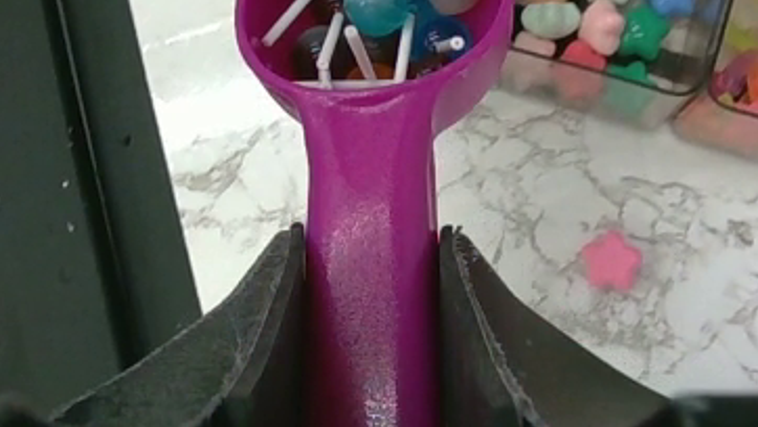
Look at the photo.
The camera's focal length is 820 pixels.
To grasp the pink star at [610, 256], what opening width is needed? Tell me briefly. Maybe 2.3 cm.
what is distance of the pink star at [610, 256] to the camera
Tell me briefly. The depth is 33.2 cm.
